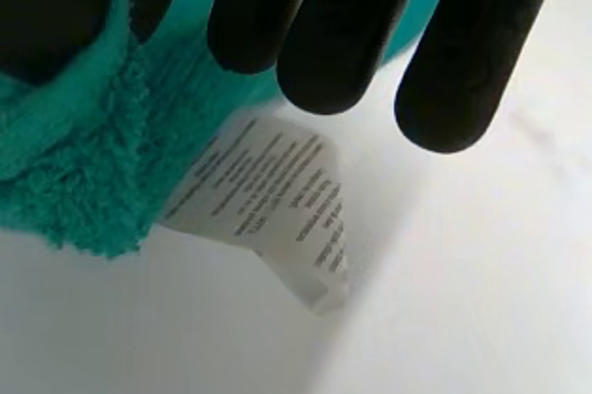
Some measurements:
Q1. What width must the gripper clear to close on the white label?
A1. 44 millimeters

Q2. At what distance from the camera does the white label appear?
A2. 192 millimeters

